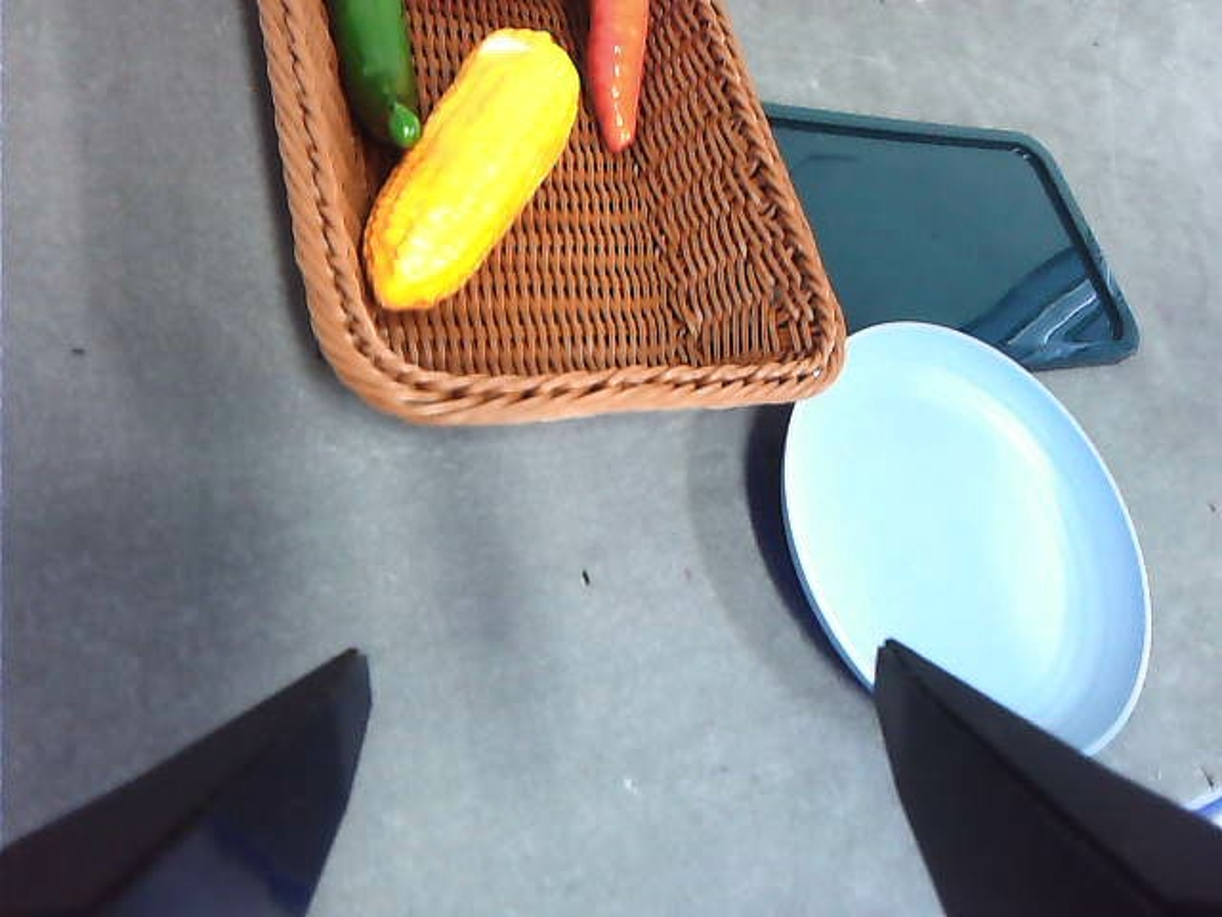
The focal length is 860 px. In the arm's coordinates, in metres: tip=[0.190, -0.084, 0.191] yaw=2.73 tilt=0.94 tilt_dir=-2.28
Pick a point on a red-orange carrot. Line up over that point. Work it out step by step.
Red-orange carrot: pixel (613, 42)
Where the gripper would land: (413, 831)
Error right in the image ≈ 0.041 m
Error up in the image ≈ 0.314 m
Image right, in the arm's axes = (cos(yaw), sin(yaw)) = (cos(2.73), sin(2.73)) = (-0.916, 0.400)
Image up, in the arm's axes = (-sin(yaw), cos(yaw)) = (-0.400, -0.916)
Move = error right × image right + error up × image up = 0.041 × (-0.916, 0.400) + 0.314 × (-0.400, -0.916) = (-0.163, -0.271) m
New position = tip + move = (0.190, -0.084) + (-0.163, -0.271) = (0.027, -0.355) m
Distance to move = √((-0.163)² + (-0.271)²) = 0.316 m
Lined up already (within 0.02 m)? 0.316 ≥ 0.02, so no
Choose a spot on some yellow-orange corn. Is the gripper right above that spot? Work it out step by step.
Yellow-orange corn: pixel (493, 138)
Where the gripper would land: (413, 831)
Error right in the image ≈ -0.010 m, ignoring height (the point only appears right of the landing spot because of the viewpoint)
Error up in the image ≈ 0.218 m
Image right, in the arm's axes = (cos(yaw), sin(yaw)) = (cos(2.73), sin(2.73)) = (-0.916, 0.400)
Image up, in the arm's axes = (-sin(yaw), cos(yaw)) = (-0.400, -0.916)
Move = error right × image right + error up × image up = -0.010 × (-0.916, 0.400) + 0.218 × (-0.400, -0.916) = (-0.078, -0.204) m
New position = tip + move = (0.190, -0.084) + (-0.078, -0.204) = (0.112, -0.288) m
Distance to move = √((-0.078)² + (-0.204)²) = 0.218 m
Lined up (within 0.02 m)? 0.218 ≥ 0.02, so no
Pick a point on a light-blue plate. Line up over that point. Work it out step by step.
Light-blue plate: pixel (961, 526)
Where the gripper would land: (413, 831)
Error right in the image ≈ 0.241 m
Error up in the image ≈ 0.142 m
Image right, in the arm's axes = (cos(yaw), sin(yaw)) = (cos(2.73), sin(2.73)) = (-0.916, 0.400)
Image up, in the arm's axes = (-sin(yaw), cos(yaw)) = (-0.400, -0.916)
Move = error right × image right + error up × image up = 0.241 × (-0.916, 0.400) + 0.142 × (-0.400, -0.916) = (-0.278, -0.034) m
New position = tip + move = (0.190, -0.084) + (-0.278, -0.034) = (-0.088, -0.118) m
Distance to move = √((-0.278)² + (-0.034)²) = 0.280 m
Lined up already (within 0.02 m)? 0.280 ≥ 0.02, so no
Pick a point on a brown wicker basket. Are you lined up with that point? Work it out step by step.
Brown wicker basket: pixel (655, 281)
Where the gripper would land: (413, 831)
Error right in the image ≈ 0.076 m
Error up in the image ≈ 0.225 m
Image right, in the arm's axes = (cos(yaw), sin(yaw)) = (cos(2.73), sin(2.73)) = (-0.916, 0.400)
Image up, in the arm's axes = (-sin(yaw), cos(yaw)) = (-0.400, -0.916)
Move = error right × image right + error up × image up = 0.076 × (-0.916, 0.400) + 0.225 × (-0.400, -0.916) = (-0.160, -0.176) m
New position = tip + move = (0.190, -0.084) + (-0.160, -0.176) = (0.030, -0.260) m
Distance to move = √((-0.160)² + (-0.176)²) = 0.238 m
Lined up (within 0.02 m)? 0.238 ≥ 0.02, so no
